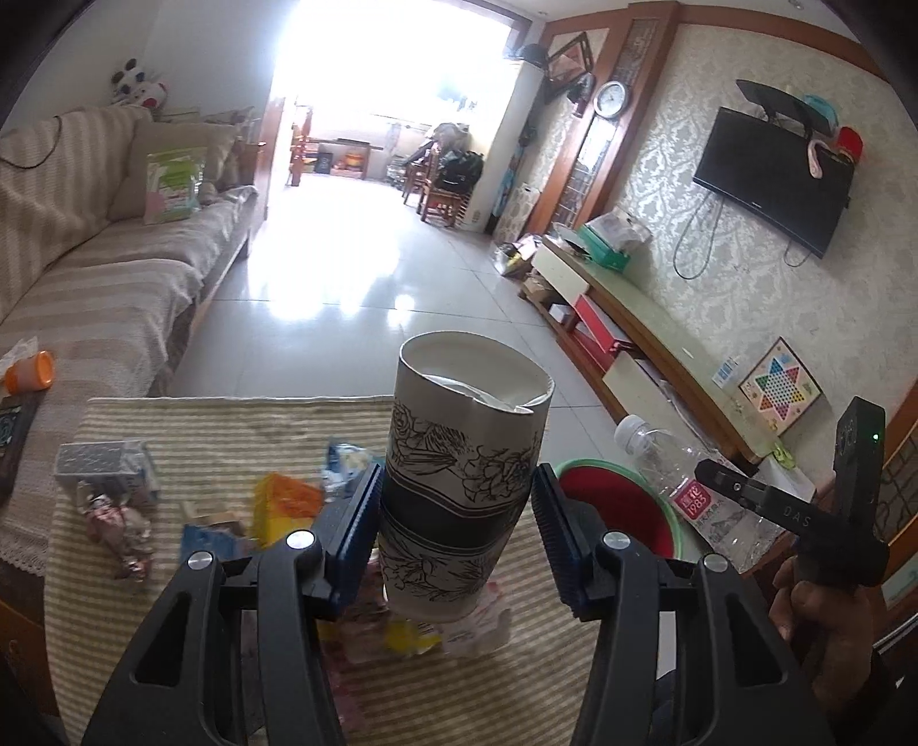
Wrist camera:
Prompt: I want to know how far the striped table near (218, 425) is from the camera. (in centimetres) Round it. Say it as you would aloud.
Response: Thirty-one centimetres.

Prompt: Exceeds 9.1 centimetres in width: the paper cup?
Response: Nope.

Prompt: Is it the bottle or the bin that's farther from the camera?
Response: The bin.

Prompt: Between the paper cup and the yellow packet, what's closest to the camera?
Response: The paper cup.

